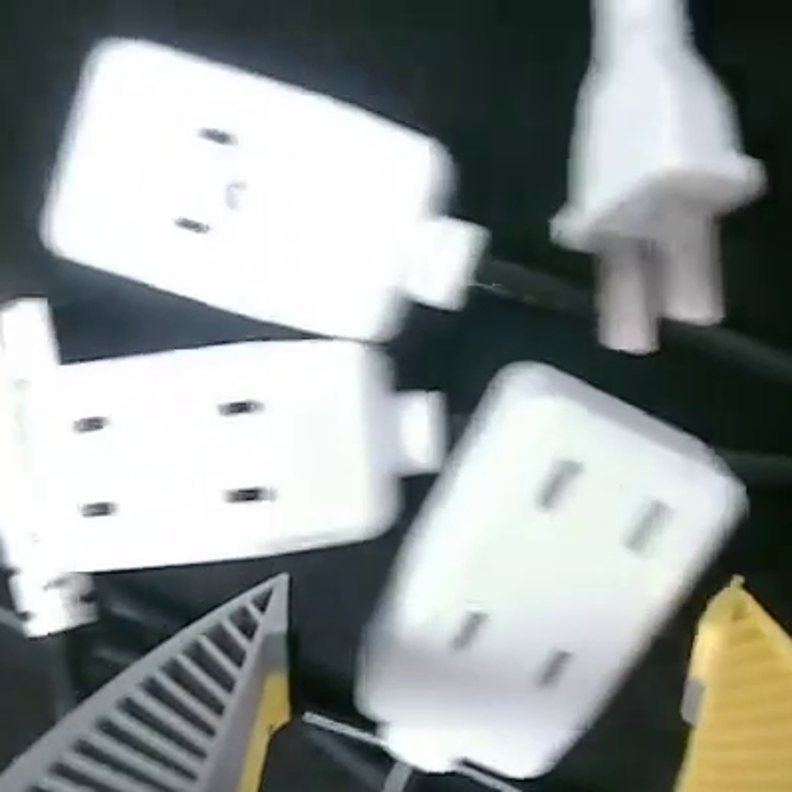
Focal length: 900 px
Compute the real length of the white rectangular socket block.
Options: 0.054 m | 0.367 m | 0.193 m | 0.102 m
0.054 m
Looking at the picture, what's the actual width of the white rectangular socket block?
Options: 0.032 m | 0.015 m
0.032 m
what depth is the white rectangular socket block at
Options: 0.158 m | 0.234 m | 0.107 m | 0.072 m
0.107 m
